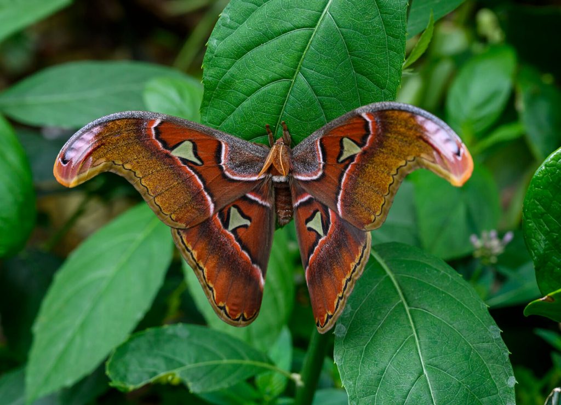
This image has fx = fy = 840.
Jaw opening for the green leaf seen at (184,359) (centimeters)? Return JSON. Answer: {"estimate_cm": 3.4}
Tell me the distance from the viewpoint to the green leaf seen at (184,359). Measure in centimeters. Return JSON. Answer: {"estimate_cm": 43.4}
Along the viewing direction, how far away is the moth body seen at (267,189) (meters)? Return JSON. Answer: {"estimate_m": 0.386}
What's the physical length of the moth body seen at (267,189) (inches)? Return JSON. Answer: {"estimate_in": 7.0}
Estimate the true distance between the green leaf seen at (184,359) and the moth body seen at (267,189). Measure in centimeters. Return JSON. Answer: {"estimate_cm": 10.8}
